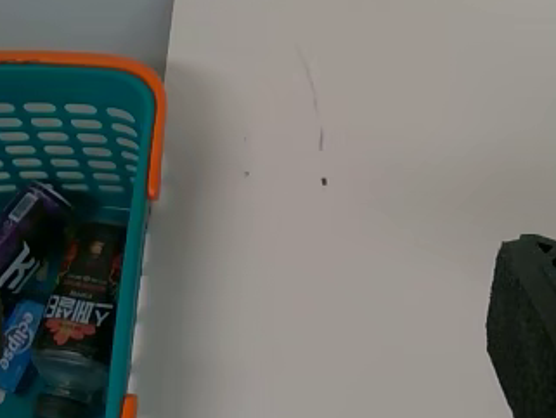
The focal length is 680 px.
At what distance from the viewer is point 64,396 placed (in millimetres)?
525

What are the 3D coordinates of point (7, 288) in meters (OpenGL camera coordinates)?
(-0.226, -0.067, -0.571)

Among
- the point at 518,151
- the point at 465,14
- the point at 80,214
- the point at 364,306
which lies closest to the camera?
the point at 364,306

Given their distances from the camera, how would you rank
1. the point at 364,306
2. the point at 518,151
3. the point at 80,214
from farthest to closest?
the point at 80,214 → the point at 518,151 → the point at 364,306

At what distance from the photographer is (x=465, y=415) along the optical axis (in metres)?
0.427

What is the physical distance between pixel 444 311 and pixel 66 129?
334mm

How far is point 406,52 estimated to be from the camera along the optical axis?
552 mm

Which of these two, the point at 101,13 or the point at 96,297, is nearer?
the point at 96,297

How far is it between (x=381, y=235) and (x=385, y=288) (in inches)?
1.58

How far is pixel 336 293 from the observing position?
46.4cm

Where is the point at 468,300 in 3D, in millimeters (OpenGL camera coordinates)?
(130, -63, -460)

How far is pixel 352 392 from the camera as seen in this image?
43.4 centimetres

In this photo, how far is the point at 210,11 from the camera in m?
0.574

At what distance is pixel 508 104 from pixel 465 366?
0.214 m

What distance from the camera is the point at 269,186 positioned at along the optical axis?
0.500m

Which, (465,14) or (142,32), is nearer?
(465,14)

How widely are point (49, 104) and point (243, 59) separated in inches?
6.24

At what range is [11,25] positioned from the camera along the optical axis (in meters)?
0.677

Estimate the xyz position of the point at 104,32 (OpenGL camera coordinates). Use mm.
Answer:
(-175, 179, -683)

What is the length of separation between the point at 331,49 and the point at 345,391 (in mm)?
276

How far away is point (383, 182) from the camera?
0.500m

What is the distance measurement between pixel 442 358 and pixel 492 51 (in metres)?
0.263

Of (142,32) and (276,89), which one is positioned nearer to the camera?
(276,89)
